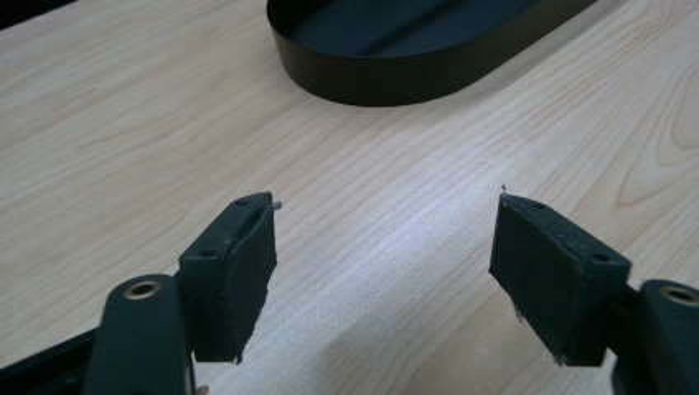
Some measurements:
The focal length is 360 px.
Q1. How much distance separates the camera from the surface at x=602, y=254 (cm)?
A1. ~6.8 cm

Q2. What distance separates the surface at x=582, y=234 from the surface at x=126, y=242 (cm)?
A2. ~17.8 cm

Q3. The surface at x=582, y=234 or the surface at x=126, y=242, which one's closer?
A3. the surface at x=582, y=234

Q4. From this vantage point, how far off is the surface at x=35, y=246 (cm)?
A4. ~17.1 cm

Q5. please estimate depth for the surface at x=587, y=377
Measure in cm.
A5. ~10.9 cm

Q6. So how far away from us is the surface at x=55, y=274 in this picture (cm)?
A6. ~16.0 cm

